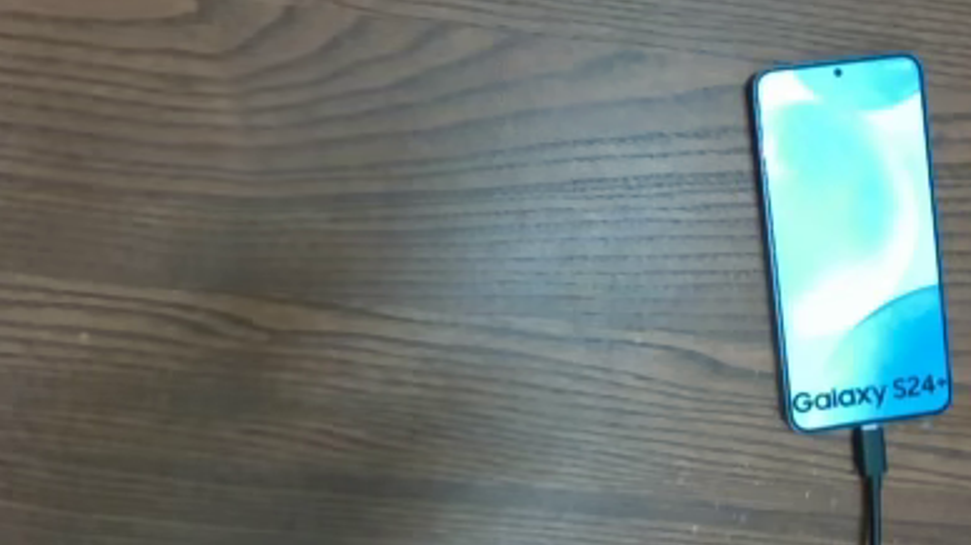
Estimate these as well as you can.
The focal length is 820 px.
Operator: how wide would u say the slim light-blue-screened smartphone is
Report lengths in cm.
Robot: 7.2
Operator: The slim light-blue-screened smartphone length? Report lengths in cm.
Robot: 15.5
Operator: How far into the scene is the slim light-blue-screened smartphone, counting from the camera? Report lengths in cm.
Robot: 34.4
